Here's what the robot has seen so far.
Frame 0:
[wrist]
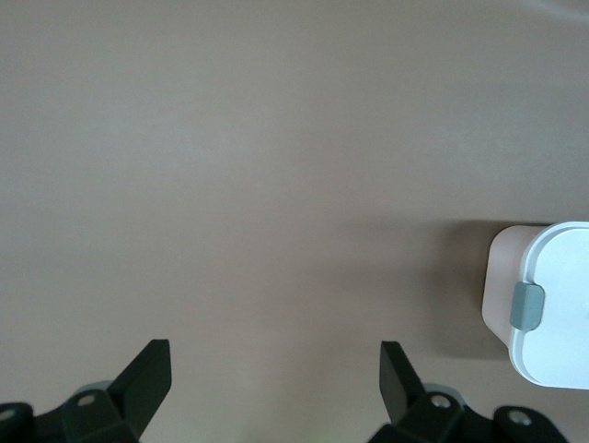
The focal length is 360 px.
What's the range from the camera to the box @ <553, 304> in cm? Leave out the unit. 48.2
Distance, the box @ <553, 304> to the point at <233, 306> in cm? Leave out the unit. 49.3
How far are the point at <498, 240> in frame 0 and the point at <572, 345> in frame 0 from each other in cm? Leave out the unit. 17.9
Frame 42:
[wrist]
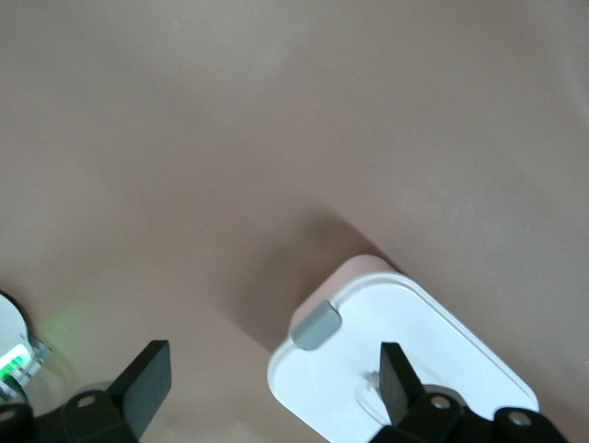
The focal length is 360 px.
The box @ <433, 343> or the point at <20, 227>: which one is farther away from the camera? point at <20, 227>
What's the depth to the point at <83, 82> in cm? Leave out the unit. 50.3
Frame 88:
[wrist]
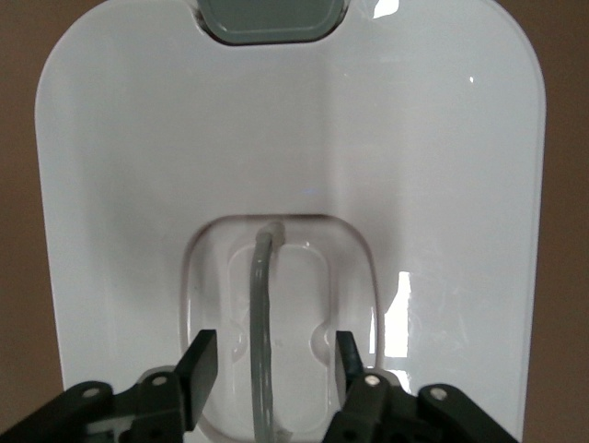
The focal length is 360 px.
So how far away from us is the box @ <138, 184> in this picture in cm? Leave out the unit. 16.4
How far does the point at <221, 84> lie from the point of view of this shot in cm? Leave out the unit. 15.3
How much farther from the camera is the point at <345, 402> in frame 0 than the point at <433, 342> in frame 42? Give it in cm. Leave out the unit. 24.2
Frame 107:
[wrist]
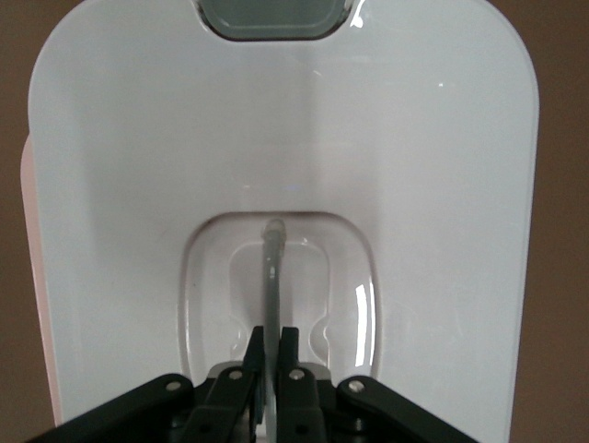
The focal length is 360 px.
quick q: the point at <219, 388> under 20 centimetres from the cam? yes
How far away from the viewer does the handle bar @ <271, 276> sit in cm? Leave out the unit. 15.4
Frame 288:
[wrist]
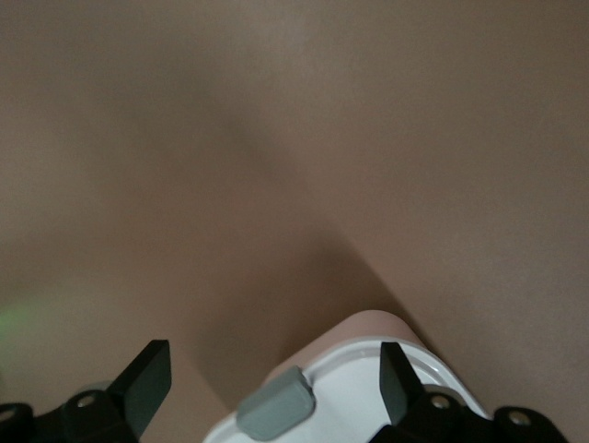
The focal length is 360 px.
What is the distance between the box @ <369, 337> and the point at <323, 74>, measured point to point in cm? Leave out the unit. 27.1
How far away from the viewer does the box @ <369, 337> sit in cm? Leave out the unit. 25.7
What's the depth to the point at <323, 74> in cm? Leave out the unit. 37.8
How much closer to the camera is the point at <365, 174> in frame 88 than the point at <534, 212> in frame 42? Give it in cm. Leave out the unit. 38.3
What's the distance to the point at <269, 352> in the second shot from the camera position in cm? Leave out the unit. 62.0
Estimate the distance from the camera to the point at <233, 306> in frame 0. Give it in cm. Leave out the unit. 64.2
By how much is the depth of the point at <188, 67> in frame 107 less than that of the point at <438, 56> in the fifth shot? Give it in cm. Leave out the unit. 21.0
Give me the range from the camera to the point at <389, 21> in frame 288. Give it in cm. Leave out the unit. 35.9
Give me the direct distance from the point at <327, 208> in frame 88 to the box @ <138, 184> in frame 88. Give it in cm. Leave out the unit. 8.8
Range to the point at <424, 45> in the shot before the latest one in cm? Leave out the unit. 14.2
